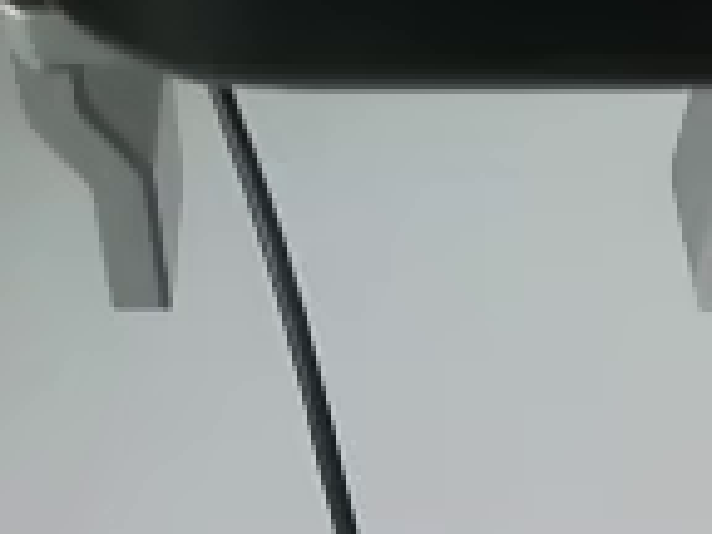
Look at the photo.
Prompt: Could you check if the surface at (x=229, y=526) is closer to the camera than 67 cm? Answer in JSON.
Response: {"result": true}

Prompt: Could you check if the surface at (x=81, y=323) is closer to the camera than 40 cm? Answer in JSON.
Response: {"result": false}

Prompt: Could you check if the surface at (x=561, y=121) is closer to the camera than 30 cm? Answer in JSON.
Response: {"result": false}

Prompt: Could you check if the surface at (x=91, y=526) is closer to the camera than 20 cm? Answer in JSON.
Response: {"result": false}

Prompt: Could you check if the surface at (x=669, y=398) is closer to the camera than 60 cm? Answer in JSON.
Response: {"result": true}

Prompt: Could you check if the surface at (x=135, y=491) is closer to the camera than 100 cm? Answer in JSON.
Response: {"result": true}

